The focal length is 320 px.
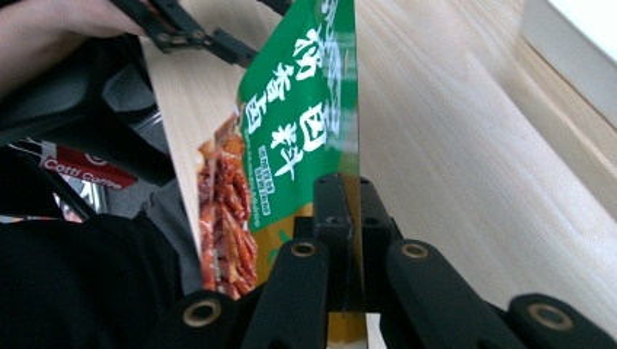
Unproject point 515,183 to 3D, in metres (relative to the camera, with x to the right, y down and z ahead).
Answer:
(0.122, 0.006, 0.185)

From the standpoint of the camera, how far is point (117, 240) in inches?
14.41

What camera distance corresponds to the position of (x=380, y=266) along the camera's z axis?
78 millimetres

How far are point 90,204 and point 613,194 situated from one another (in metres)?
1.495

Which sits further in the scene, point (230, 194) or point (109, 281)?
point (109, 281)

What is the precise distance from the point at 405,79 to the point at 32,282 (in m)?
0.361

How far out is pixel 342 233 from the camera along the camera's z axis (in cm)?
7.9

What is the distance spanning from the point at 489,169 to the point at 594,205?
0.053 meters

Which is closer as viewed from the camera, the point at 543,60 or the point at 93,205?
the point at 543,60

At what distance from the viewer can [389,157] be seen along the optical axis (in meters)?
0.217

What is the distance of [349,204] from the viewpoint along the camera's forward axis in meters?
0.088

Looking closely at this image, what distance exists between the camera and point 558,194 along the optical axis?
0.575 feet

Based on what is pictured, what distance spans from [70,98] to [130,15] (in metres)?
0.153

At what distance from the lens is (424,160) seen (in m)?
0.208

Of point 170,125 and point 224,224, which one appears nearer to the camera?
point 224,224

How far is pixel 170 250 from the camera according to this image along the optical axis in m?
0.357

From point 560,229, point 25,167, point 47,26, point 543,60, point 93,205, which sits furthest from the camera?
point 93,205

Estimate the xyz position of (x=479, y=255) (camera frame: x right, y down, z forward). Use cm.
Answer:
(9.9, 4.7, 18.2)

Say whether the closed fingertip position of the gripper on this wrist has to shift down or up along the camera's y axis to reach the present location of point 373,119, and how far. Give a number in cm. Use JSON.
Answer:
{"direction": "up", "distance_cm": 4.6}

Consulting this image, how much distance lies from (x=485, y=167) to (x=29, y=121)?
1.335 ft

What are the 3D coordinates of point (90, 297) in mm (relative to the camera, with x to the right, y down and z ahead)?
(-203, 116, 294)

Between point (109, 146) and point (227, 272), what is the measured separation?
0.321 metres

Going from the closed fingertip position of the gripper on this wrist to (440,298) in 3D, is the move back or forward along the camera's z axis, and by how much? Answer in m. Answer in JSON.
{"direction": "back", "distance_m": 0.057}

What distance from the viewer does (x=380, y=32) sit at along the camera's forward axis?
0.247 metres

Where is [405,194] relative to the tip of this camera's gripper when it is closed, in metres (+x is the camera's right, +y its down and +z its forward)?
(0.055, 0.006, 0.094)

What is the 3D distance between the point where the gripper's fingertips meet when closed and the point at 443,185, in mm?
116

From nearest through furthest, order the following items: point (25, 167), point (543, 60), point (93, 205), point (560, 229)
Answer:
point (560, 229)
point (543, 60)
point (25, 167)
point (93, 205)
